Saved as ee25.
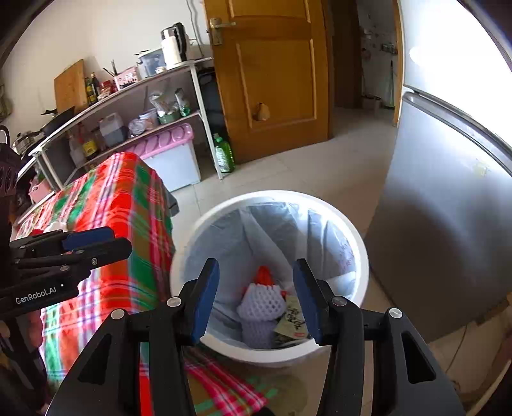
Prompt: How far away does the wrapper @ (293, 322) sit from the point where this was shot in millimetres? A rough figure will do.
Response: Approx. 280 millimetres

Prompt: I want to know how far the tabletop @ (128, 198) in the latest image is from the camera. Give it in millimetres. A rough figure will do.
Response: Approx. 305 millimetres

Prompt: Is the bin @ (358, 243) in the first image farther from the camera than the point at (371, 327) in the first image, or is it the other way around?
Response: The bin @ (358, 243) in the first image

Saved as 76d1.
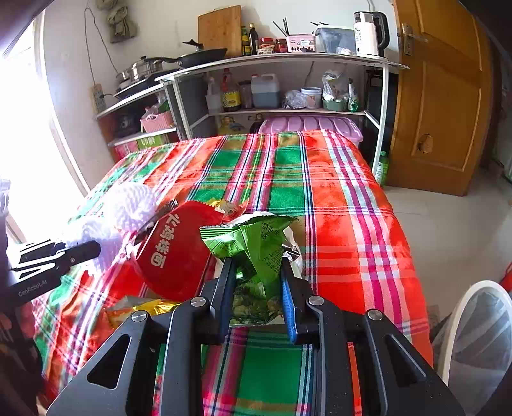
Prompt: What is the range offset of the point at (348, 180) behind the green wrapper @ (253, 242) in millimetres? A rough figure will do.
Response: Approx. 147 millimetres

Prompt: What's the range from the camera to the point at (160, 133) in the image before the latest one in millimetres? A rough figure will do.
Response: Approx. 1151 millimetres

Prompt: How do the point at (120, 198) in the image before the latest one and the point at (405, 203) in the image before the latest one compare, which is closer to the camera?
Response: The point at (120, 198) in the image before the latest one

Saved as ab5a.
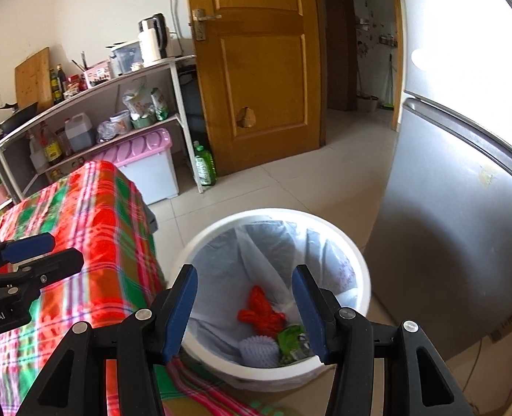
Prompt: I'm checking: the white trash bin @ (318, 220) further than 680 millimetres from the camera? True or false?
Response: False

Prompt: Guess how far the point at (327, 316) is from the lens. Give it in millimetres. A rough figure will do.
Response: Approx. 75 millimetres

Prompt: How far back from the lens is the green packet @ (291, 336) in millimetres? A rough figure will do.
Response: Approx. 313 millimetres

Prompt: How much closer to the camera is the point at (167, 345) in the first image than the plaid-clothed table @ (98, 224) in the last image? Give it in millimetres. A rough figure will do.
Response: 231 millimetres

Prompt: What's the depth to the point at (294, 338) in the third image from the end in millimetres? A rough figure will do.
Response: Approx. 257 millimetres

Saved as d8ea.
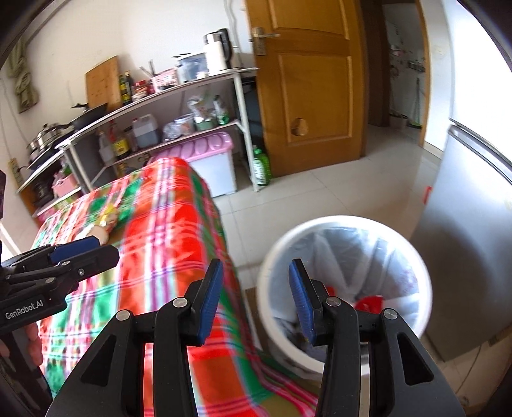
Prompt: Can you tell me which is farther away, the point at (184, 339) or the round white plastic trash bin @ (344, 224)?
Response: The round white plastic trash bin @ (344, 224)

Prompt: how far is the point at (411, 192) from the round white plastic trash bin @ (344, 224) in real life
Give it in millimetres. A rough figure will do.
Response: Approx. 1206 millimetres

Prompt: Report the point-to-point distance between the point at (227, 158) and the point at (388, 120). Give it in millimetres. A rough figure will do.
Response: Approx. 2519 millimetres

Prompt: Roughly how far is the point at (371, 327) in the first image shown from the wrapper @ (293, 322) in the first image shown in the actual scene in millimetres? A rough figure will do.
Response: Approx. 252 millimetres

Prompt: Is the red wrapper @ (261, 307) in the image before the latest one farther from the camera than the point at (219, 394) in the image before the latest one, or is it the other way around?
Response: The red wrapper @ (261, 307) in the image before the latest one

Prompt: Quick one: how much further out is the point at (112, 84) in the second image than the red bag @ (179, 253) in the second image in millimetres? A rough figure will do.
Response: Approx. 784 millimetres

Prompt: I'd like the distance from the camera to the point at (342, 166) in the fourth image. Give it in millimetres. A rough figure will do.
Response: Approx. 1358 millimetres

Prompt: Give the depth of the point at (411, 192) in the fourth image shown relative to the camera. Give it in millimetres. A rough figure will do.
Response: Approx. 1047 millimetres

